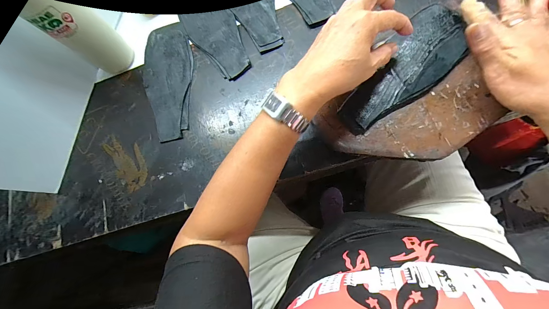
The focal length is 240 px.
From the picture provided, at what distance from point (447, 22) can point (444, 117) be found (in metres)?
0.13

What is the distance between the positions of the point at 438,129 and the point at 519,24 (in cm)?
13.3

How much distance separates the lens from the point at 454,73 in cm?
30.3

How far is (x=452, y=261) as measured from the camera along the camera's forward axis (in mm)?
218

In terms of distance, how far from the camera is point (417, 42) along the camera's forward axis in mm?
309

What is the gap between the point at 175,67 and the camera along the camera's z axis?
1.282ft

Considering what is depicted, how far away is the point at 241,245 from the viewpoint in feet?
0.91

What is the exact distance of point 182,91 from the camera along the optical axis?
383mm

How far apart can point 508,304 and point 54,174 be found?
0.57 m

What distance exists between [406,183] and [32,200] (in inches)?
24.06

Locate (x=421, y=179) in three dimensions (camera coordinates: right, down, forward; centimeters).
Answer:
(24.0, 4.0, 38.9)

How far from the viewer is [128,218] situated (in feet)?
1.17

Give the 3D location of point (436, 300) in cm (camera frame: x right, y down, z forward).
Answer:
(11.5, 10.3, 16.8)

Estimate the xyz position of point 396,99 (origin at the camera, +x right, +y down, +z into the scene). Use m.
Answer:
(0.153, -0.069, 0.298)

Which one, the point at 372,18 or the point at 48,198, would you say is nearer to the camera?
the point at 372,18

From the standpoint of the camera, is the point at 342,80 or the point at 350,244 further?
the point at 350,244

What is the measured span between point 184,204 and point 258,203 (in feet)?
0.45

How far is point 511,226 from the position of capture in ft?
2.88

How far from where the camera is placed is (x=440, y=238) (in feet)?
0.83

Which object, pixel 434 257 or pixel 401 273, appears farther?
pixel 434 257

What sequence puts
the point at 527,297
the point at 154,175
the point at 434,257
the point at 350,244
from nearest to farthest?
the point at 527,297 < the point at 434,257 < the point at 350,244 < the point at 154,175

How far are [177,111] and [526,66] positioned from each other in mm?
424

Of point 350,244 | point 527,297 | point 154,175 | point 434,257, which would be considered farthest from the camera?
point 154,175
